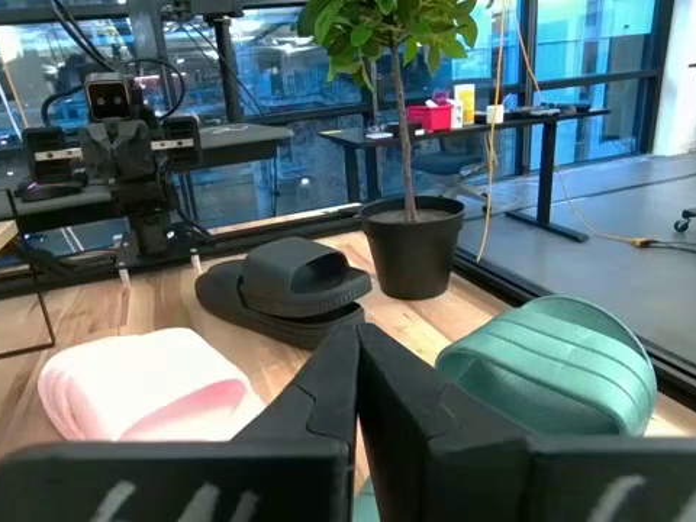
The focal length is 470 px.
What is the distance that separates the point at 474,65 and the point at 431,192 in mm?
1229

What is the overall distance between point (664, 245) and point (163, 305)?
333.6 centimetres

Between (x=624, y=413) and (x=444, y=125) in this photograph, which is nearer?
(x=624, y=413)

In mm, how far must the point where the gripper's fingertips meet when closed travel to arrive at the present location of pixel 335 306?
331

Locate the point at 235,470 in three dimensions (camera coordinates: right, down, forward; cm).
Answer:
(-0.8, 1.6, 3.5)

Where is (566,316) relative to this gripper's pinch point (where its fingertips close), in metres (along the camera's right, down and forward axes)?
(0.147, 0.020, 0.226)

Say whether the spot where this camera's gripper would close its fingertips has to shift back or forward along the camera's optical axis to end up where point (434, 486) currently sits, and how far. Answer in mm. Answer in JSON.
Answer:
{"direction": "back", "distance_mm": 52}

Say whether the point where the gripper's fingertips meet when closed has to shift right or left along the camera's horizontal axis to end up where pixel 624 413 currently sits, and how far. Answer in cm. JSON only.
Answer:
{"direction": "right", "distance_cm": 13.1}

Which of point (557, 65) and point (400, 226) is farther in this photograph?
point (557, 65)

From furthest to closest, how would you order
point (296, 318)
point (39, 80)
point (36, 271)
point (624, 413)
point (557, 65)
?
point (557, 65)
point (39, 80)
point (36, 271)
point (296, 318)
point (624, 413)

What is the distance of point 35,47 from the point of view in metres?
3.080

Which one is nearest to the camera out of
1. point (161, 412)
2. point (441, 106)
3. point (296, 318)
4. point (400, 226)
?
point (161, 412)

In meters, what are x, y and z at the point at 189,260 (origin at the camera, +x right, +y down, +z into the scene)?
(-0.262, -0.001, 0.763)

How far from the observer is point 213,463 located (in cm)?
3.4

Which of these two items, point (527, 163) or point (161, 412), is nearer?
point (161, 412)

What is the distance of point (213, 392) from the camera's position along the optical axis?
0.292 metres

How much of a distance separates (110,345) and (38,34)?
367.1 centimetres

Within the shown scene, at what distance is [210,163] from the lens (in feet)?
3.730

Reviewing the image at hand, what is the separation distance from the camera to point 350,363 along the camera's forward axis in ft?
0.272

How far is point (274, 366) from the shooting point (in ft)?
1.486

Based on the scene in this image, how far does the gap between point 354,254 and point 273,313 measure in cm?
27.9

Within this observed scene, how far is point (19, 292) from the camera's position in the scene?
2.219ft

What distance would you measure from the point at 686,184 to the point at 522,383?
494.8 cm

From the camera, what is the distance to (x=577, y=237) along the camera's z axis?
3323 mm

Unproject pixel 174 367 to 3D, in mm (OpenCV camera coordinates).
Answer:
(-109, 67, 290)

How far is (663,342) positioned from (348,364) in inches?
96.78

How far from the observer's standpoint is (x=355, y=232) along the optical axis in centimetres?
84.1
